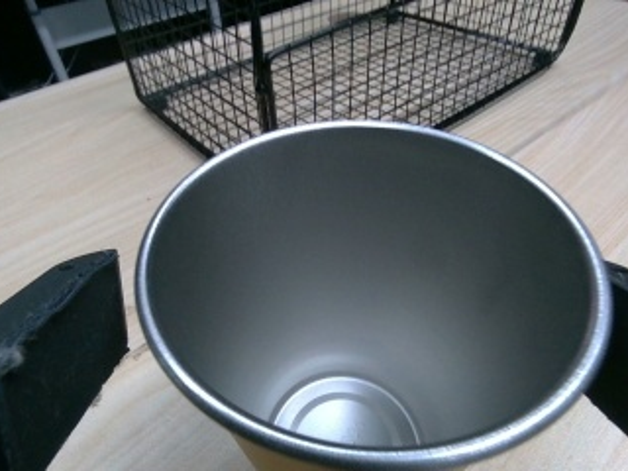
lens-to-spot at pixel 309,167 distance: 0.106 meters
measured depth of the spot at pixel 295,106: 0.354 meters
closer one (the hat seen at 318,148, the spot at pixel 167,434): Hat not found
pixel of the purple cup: Not visible
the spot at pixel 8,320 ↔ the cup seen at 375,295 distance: 0.096 meters
